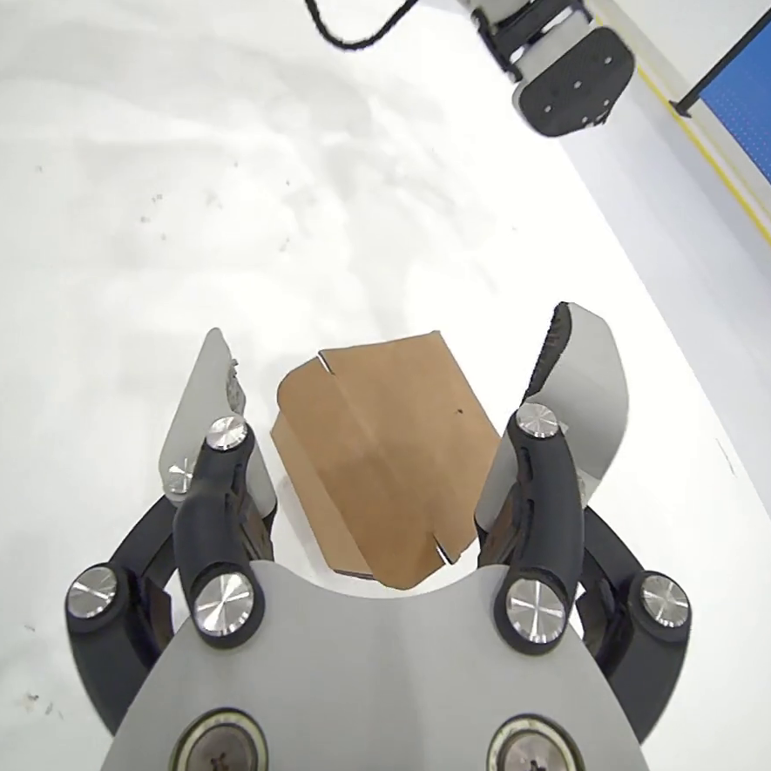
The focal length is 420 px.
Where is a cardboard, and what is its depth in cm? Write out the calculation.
Position in the image: (384, 439)
Edges: (346, 348), (441, 566)
Span in the image = sqrt((441 - 346)^2 + (566 - 348)^2) = 238 px
True span ≈ 8.8 cm
Distance = focal length * true span / span in the image = 420 * 8.8 / 238 = 15.5 cm
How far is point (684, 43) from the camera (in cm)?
226.7
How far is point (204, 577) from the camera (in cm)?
6.5
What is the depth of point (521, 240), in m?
0.384
